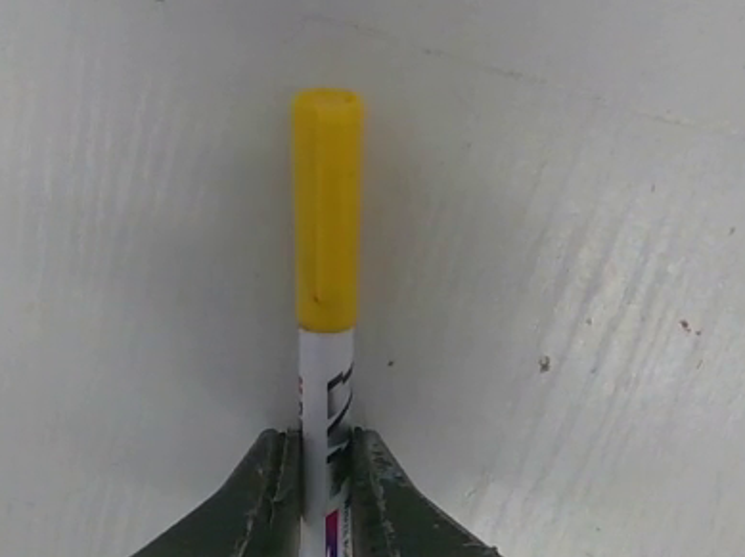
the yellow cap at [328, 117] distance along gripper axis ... 3.1 cm
